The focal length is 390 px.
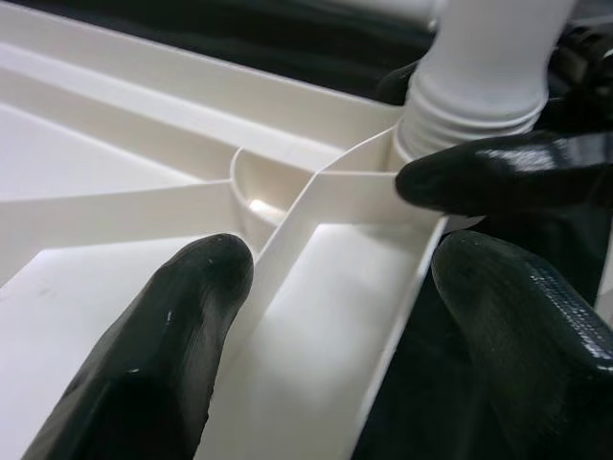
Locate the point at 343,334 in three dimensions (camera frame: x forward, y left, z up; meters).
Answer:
(0.155, -0.013, -0.042)

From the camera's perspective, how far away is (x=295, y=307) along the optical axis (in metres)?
0.166

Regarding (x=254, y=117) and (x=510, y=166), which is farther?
(x=254, y=117)

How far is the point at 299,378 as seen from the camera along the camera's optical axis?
0.145 m

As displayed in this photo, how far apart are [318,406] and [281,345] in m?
0.028

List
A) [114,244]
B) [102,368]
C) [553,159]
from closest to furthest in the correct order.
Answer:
[102,368] → [553,159] → [114,244]

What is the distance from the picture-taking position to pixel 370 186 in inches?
7.01

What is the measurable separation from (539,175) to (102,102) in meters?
0.243

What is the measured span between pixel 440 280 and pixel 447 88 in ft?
0.264

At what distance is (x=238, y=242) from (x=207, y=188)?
0.271 feet

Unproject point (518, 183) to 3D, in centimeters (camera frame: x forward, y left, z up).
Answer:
(12.1, -6.4, 1.4)

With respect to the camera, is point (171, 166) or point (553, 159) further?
point (171, 166)

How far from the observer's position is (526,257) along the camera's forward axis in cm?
7.4

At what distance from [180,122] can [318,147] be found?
0.083m

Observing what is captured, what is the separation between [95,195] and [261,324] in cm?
10.2

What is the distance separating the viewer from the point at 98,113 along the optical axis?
24.6 centimetres

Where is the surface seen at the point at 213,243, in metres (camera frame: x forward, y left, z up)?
(0.091, 0.023, -0.004)

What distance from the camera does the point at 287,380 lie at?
0.144 metres

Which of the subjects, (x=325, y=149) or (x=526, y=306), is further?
(x=325, y=149)

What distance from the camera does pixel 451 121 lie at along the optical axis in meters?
0.144

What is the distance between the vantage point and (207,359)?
0.236 ft

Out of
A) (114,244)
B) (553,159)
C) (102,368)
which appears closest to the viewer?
(102,368)

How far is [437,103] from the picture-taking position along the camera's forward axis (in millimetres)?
147
